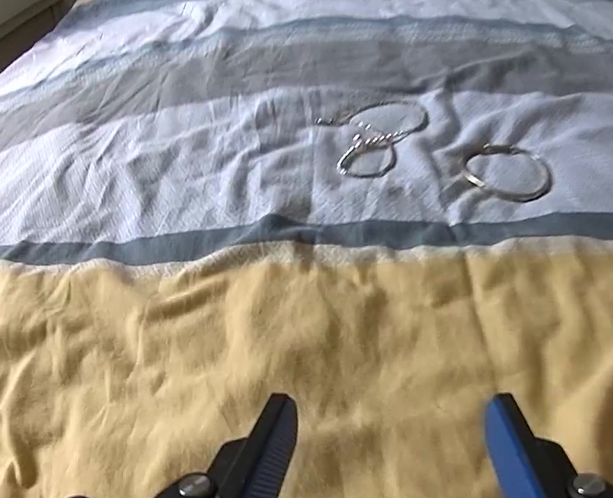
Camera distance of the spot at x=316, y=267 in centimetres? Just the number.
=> 24.5
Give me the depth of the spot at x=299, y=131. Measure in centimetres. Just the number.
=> 35.1
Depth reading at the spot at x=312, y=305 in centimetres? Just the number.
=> 22.7
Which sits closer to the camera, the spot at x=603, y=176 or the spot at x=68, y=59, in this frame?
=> spot at x=603, y=176
